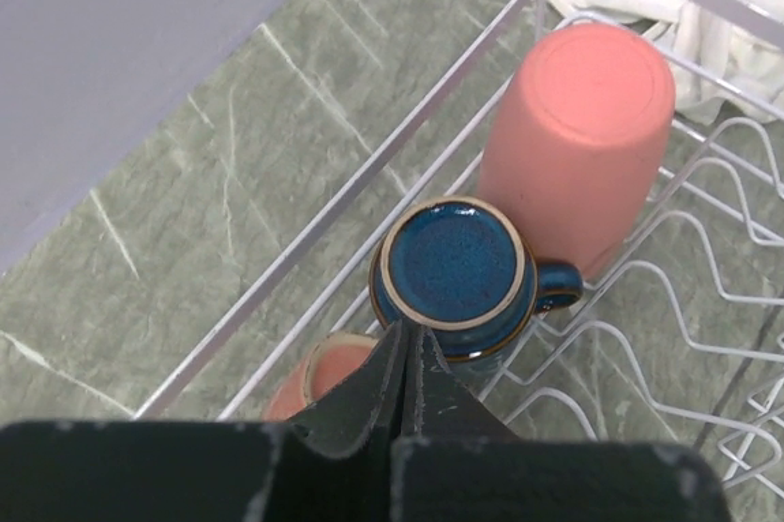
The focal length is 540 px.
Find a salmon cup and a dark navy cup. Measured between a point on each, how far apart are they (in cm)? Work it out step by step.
Salmon cup: pixel (580, 134), depth ~ 17.1 cm
Dark navy cup: pixel (454, 270), depth ~ 18.5 cm
Offset across the image ~ 5.9 cm
Depth offset = 18.5 - 17.1 = 1.4 cm
Total distance = sqrt(offset across the image**2 + depth offset**2) = sqrt(5.9**2 + 1.4**2) = 6.1 cm
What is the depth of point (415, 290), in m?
0.183
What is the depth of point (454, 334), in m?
0.179
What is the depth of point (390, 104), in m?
0.329
